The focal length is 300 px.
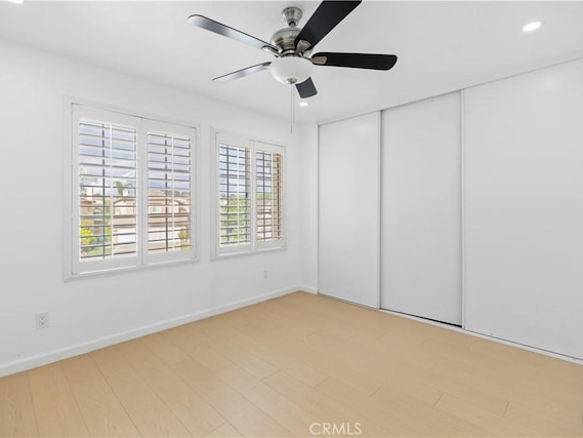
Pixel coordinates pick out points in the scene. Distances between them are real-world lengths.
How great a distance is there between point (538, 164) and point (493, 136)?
45 centimetres

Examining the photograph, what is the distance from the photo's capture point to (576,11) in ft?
6.50

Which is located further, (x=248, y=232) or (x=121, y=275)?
(x=248, y=232)

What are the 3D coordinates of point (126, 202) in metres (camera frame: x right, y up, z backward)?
(-1.54, 0.15, -2.80)

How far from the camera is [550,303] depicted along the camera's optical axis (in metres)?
2.66

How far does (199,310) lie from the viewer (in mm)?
3407

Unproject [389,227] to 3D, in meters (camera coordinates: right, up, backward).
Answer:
(1.20, -0.10, -3.75)

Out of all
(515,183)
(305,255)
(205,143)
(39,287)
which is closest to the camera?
(39,287)

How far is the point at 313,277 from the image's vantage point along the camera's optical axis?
452cm

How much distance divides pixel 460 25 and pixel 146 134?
2.75m

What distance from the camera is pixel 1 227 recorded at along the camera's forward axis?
2.21m

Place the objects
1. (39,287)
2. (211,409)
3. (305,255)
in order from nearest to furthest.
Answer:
(211,409)
(39,287)
(305,255)

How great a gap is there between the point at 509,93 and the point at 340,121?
190 cm

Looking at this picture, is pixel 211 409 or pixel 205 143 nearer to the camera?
pixel 211 409

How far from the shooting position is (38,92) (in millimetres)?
2366

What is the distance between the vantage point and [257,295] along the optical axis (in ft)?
13.3

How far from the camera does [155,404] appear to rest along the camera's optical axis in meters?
1.94

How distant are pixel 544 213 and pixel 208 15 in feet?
10.1

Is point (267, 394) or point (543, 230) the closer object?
point (267, 394)

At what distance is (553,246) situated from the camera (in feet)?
8.63

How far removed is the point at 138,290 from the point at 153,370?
2.87 ft

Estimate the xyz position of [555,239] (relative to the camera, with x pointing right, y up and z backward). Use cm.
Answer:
(222, -17, -262)

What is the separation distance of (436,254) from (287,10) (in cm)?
275
